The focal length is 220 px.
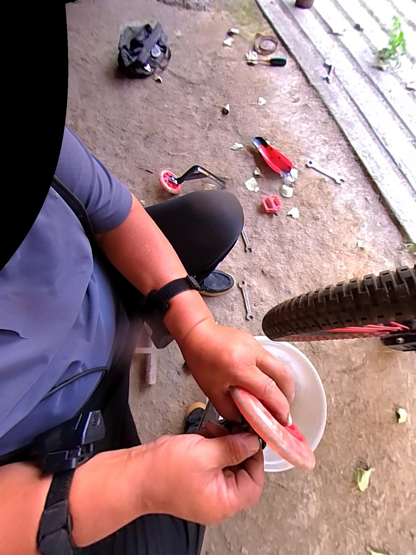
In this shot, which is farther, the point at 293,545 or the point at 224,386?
the point at 293,545

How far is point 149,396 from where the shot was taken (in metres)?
0.75

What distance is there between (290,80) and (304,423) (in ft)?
5.14

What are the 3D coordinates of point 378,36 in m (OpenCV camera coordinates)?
(0.911, -1.290, 1.154)

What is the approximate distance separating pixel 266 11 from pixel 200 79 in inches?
29.86

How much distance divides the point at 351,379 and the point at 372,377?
0.235 ft

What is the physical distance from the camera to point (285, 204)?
93.8 centimetres

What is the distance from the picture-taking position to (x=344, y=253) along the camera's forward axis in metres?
0.86

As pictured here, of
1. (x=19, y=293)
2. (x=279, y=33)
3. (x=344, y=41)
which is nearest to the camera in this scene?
(x=19, y=293)

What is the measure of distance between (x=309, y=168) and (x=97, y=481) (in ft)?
3.88

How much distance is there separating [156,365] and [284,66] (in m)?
1.66

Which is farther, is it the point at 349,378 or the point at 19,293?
the point at 349,378

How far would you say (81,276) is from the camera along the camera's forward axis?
255 mm

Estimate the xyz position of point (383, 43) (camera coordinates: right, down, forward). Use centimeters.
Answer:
(98.1, -131.0, 120.9)

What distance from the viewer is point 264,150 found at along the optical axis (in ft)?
3.30

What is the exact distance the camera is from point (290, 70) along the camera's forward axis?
1.18m

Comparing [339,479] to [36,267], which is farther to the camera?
[339,479]

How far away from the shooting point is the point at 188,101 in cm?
116.2

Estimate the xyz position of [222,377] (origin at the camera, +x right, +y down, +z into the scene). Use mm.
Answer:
(15, 109, 236)

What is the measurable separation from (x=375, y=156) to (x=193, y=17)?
1448 millimetres

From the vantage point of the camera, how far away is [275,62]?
1.20m

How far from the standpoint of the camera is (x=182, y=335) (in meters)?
0.28

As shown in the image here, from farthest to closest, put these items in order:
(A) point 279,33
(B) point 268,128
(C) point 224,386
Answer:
(A) point 279,33, (B) point 268,128, (C) point 224,386
